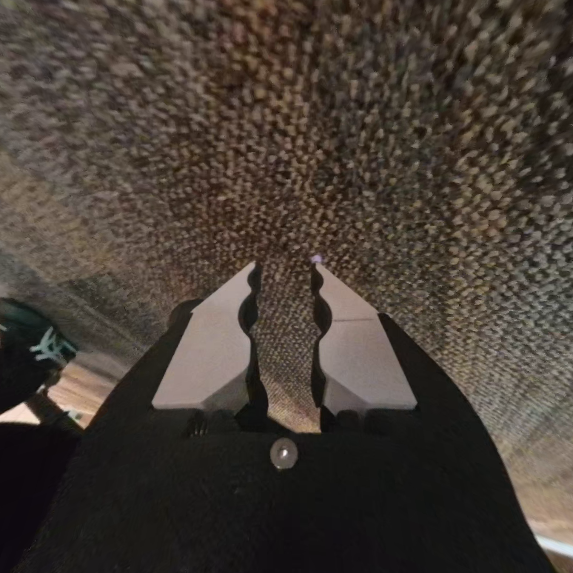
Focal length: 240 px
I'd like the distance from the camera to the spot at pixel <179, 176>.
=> 0.163 m
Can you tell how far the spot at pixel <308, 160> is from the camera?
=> 0.133 m
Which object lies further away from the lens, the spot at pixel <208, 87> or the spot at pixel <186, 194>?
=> the spot at pixel <186, 194>
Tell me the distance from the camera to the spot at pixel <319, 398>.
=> 0.078 m
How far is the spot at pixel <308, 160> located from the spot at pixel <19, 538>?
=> 0.586 m
